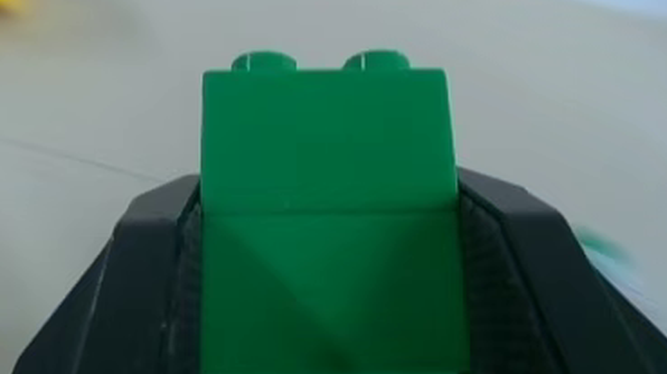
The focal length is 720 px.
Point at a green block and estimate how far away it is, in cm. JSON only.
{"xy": [331, 223], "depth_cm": 8.8}
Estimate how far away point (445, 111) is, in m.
0.09
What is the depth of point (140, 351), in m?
0.06
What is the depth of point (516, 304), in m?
0.07
